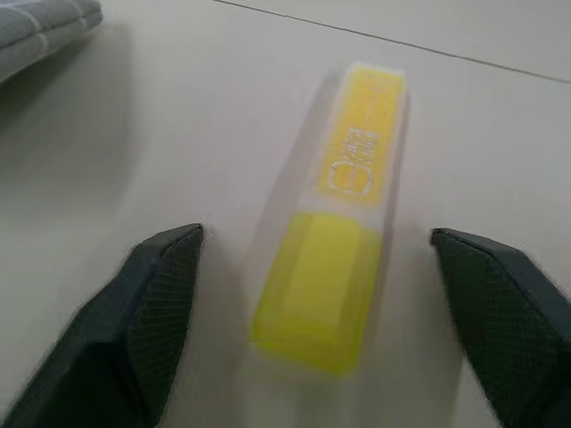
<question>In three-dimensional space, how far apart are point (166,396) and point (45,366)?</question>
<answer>About 0.9 inches apart.</answer>
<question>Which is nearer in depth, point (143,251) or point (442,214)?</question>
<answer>Point (143,251), it seems.</answer>
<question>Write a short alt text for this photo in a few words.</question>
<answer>Yellow highlighter between dark gripper jaws</answer>
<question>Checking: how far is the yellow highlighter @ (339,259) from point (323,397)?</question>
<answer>1.3 inches or so.</answer>
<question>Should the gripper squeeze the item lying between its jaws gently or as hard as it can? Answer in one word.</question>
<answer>Gently</answer>
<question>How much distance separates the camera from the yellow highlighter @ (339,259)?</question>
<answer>3.4 inches, roughly.</answer>
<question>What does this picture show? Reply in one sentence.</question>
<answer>A yellow highlighter lies on a pale surface between two dark gripper jaws, with part of a grey checked item at the top left.</answer>
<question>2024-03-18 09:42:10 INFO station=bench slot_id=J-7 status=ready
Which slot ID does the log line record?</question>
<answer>The log line records slot ID J-7.</answer>
